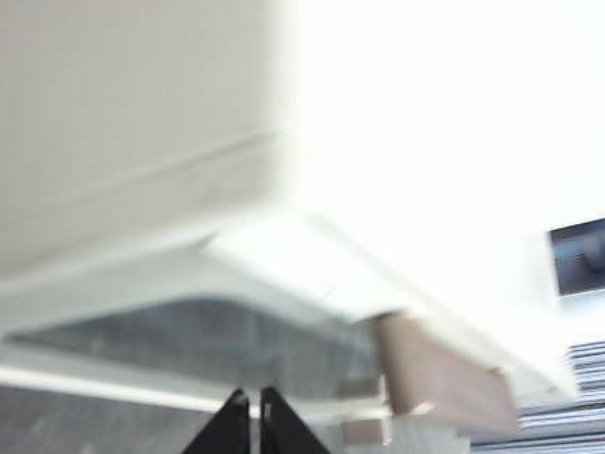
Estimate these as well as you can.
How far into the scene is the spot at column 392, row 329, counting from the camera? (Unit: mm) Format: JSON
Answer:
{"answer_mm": 177}
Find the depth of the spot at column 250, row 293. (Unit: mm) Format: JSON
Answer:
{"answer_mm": 159}
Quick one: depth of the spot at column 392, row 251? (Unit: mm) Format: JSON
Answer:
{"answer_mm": 145}
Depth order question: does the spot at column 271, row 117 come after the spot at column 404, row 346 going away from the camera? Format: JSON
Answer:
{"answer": false}
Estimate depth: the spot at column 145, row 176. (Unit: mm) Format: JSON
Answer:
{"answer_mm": 124}
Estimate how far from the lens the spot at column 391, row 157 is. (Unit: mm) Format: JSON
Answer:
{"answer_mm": 152}
